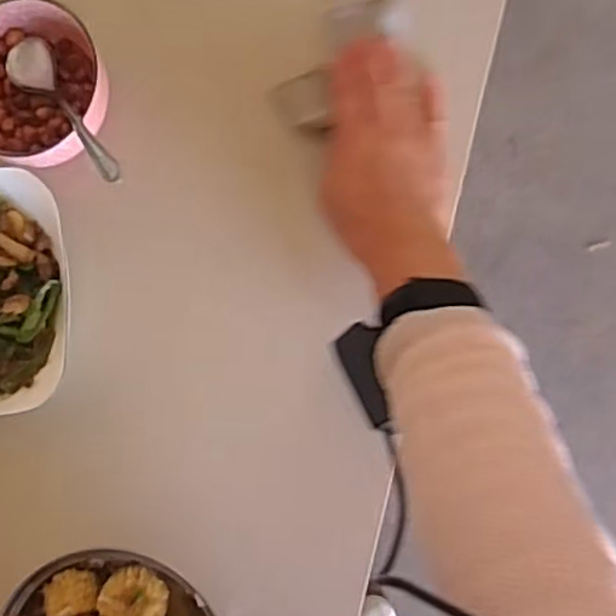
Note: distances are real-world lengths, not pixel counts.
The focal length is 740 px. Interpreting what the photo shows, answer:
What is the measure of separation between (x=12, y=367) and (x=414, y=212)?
294mm

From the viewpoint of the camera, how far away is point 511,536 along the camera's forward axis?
31.2cm

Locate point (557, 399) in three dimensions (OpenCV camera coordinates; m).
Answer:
(0.370, 0.144, 1.165)

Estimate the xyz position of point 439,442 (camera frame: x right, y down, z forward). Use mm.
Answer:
(61, 64, 355)

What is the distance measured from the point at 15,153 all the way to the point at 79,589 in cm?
30.7

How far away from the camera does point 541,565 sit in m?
0.302

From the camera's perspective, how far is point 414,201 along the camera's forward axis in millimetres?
481

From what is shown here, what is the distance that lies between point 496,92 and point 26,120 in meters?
0.883

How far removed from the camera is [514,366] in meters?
0.398

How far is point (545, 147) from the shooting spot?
1.246m

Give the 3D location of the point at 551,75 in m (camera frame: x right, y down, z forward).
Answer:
(0.367, -0.351, 1.249)

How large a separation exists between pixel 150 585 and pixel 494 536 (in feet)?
0.644

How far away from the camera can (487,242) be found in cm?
121.0

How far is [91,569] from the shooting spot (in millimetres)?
408

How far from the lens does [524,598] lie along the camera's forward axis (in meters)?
0.292

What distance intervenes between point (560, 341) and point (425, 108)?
734mm

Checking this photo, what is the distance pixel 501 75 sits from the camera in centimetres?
123.8

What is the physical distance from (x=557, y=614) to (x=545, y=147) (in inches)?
41.70
